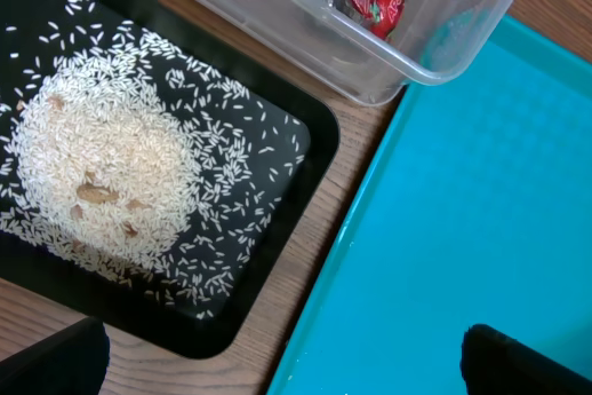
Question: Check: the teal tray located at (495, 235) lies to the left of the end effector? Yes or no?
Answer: no

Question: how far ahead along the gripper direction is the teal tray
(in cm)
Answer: about 19.0 cm

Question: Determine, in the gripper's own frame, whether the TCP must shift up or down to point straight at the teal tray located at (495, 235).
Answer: down

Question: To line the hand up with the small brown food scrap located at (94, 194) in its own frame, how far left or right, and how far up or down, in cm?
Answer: 13.1 cm to the left, then 3.1 cm down

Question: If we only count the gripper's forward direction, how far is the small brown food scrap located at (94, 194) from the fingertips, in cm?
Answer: about 15.9 cm

